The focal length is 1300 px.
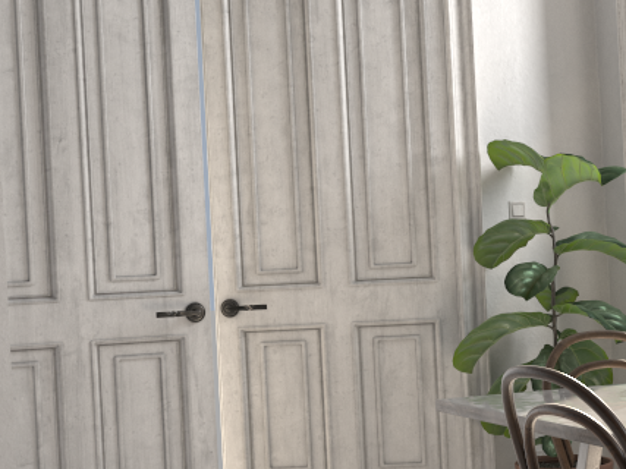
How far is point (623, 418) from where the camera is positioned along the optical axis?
271 cm

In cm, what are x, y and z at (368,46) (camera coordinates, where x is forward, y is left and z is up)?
(560, -24, 81)

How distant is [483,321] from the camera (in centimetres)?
550

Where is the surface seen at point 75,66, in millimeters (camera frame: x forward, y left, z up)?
(5079, 921, 650)

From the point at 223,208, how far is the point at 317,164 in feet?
1.47

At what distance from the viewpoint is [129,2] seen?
204 inches

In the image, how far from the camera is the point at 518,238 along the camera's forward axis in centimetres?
534

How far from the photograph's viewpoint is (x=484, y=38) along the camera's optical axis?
5589 millimetres

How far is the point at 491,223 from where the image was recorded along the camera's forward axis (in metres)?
5.56

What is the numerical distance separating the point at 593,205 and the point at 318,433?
1561mm

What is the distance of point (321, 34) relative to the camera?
220 inches

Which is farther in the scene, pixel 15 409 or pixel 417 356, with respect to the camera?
pixel 417 356

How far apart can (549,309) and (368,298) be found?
0.76m

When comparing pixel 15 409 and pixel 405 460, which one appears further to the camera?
pixel 405 460

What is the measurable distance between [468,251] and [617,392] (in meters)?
2.29

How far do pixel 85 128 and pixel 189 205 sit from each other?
1.66ft

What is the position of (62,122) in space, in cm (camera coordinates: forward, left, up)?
(505, 97, 43)

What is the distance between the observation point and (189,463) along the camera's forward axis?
5.15 m

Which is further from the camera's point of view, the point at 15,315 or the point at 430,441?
the point at 430,441

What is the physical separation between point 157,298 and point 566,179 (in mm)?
1679

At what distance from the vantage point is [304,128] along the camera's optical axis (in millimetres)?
5614
